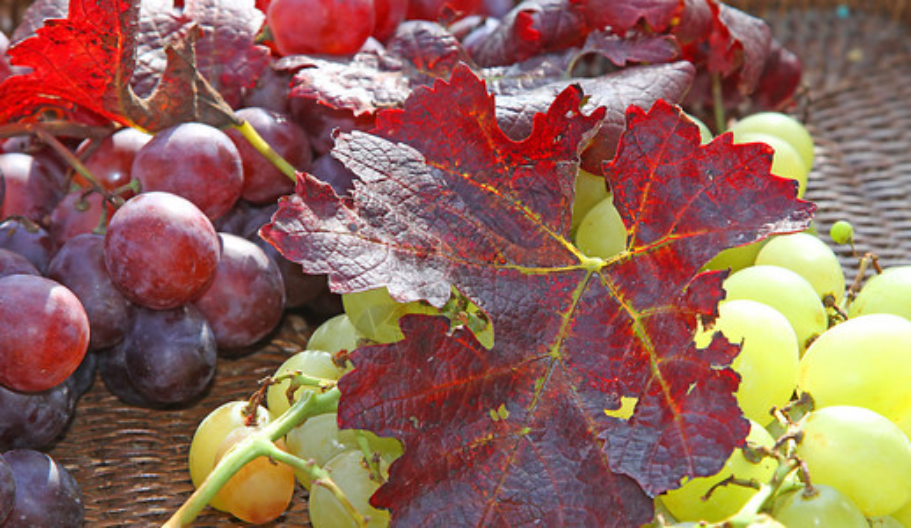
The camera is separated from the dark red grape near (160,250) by 26cm.
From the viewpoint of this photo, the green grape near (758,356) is 24cm away.
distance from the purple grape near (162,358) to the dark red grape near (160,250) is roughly 2cm
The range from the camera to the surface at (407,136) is 25cm.
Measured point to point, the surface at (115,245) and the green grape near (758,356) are 12cm apart.
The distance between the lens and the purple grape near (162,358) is 26cm.
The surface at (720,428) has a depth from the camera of 22cm.
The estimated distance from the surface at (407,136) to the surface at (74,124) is 8cm.
